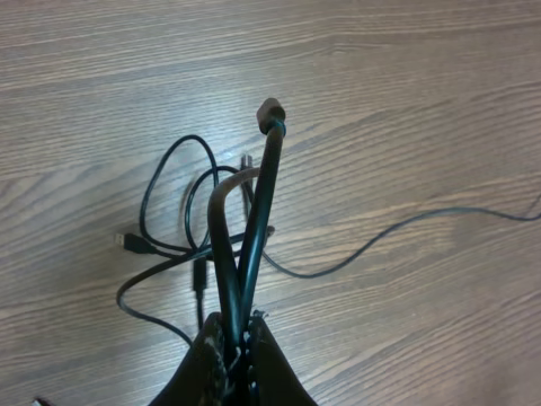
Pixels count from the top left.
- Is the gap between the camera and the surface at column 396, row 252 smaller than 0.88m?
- Yes
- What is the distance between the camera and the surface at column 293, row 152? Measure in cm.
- Approx. 43.6cm
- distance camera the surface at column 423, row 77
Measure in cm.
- Approx. 48.9cm
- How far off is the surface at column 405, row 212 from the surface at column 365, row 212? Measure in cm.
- Approx. 5.6cm
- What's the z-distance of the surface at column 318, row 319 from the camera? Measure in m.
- Approx. 0.443m
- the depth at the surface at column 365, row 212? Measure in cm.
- Approx. 46.2cm
